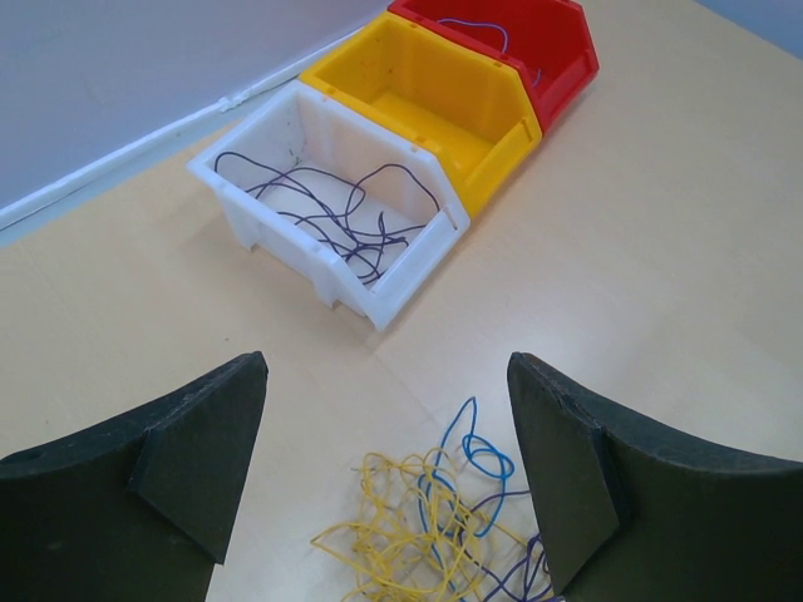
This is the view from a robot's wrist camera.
**Question:** Where the yellow bin at (492,161) currently is, that's where the red bin at (567,75) should go; what's the move in the camera's left/right, up/down and forward/back directions? In centimeters, please.
**Answer:** left: 8.1, down: 9.7, back: 5.1

**Question:** The red bin at (567,75): which way does the white bin at (404,279) have to move to get there, right or left?
**Answer:** right

**Question:** In image coordinates, must the white bin at (404,279) move up or down to reach the red bin at (567,75)?
**Answer:** up

